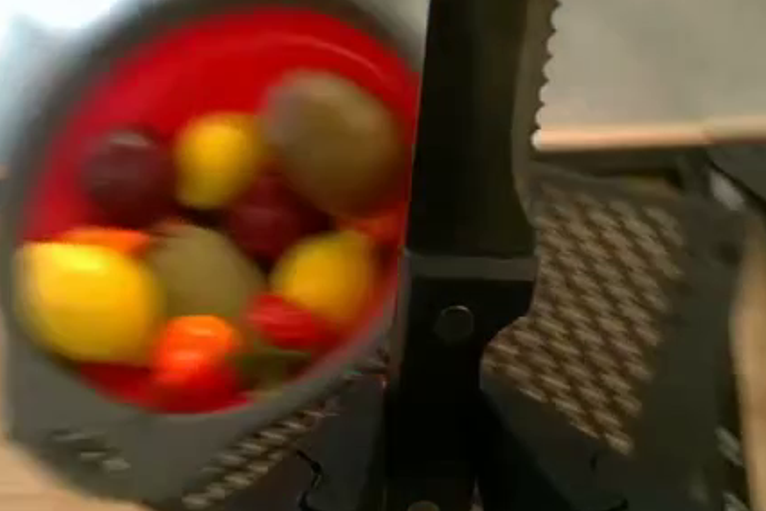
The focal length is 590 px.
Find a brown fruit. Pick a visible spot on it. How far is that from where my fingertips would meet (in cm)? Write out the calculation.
Where the fingertips would meet: pixel (436, 397), depth ≈ 10.9 cm
Brown fruit: pixel (329, 132), depth ≈ 22.9 cm
Forward = object depth − fingertip depth = 22.9 − 10.9 = 12.0 cm
Right of the fingertips ≈ -3.0 cm
Down from the fingertips ≈ -8.4 cm
Distance = √(forward² + right² + down²) = √(12.0² + (-3.0)² + (-8.4)²) = 15.0 cm
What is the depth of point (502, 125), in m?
0.082
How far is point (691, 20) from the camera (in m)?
1.439
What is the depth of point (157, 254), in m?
0.236
